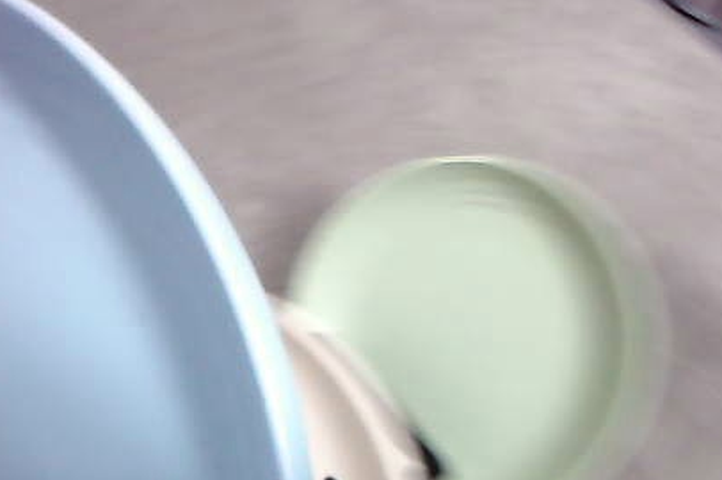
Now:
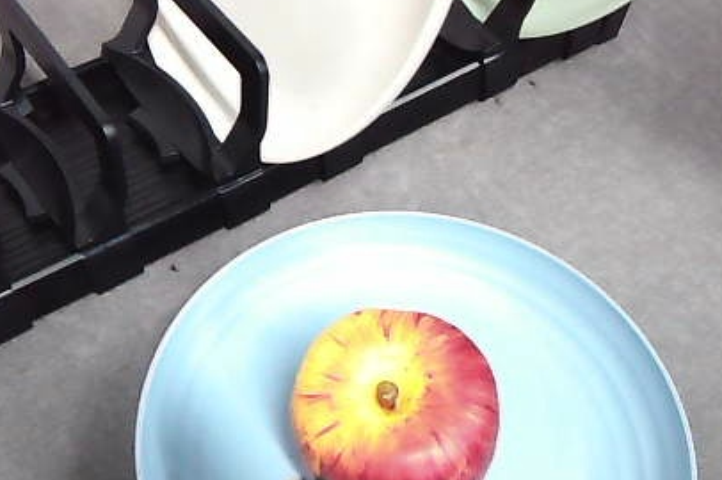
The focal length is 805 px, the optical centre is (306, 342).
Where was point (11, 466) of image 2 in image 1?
out of view
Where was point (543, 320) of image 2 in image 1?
out of view
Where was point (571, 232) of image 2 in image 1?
out of view
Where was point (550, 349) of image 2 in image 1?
out of view
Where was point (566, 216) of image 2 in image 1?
out of view
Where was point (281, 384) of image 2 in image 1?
out of view
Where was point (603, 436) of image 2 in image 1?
out of view
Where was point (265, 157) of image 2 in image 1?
out of view
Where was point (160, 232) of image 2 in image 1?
out of view
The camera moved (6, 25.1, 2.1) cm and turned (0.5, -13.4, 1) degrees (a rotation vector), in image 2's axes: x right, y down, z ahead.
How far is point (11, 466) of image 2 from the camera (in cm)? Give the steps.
Same point in image 1: out of view, so can't triangulate
Depth: about 31.0 cm
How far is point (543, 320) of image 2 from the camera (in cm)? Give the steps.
Same point in image 1: out of view, so can't triangulate
Depth: about 34.0 cm
